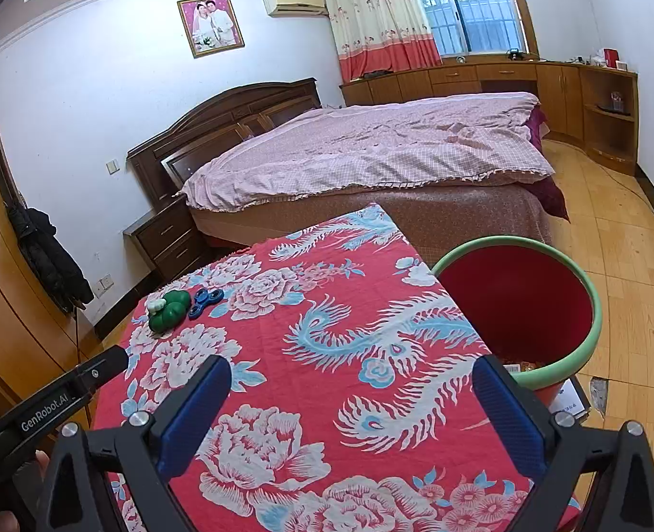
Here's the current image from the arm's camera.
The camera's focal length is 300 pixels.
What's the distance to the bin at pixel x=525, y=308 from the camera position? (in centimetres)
Judging by eye, the bin at pixel x=525, y=308 is 39.3 centimetres from the camera.
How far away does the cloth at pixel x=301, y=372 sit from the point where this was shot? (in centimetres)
Looking through the camera, the cloth at pixel x=301, y=372 is about 29.1 centimetres away.
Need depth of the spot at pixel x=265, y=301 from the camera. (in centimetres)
The image puts the spot at pixel x=265, y=301 at a depth of 41.3 centimetres.
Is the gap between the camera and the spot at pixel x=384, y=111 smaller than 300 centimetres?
Yes
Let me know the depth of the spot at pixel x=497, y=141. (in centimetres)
The spot at pixel x=497, y=141 sits 70.9 centimetres from the camera.
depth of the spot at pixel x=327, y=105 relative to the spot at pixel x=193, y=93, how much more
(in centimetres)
Seen from the camera, the spot at pixel x=327, y=105 lies further off than the spot at pixel x=193, y=93 by about 114.4 centimetres.
